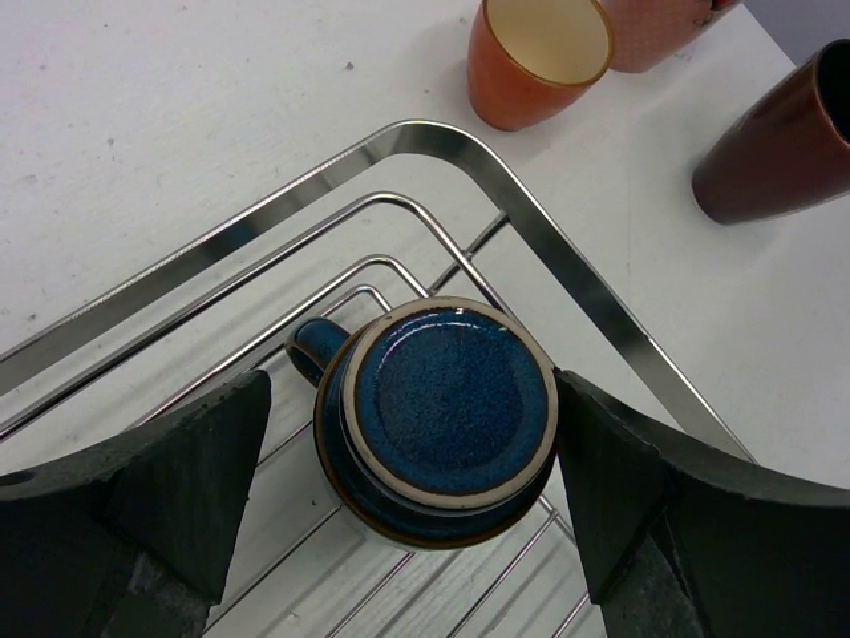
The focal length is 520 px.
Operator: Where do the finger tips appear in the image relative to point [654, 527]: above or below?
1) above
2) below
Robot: 1
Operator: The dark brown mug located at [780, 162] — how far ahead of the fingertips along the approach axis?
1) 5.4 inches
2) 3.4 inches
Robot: 1
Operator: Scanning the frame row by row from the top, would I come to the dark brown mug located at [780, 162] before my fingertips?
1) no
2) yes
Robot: 2
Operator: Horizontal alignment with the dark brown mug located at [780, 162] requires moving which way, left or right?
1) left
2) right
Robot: 2
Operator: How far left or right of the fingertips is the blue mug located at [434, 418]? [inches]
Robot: right 0.3 inches
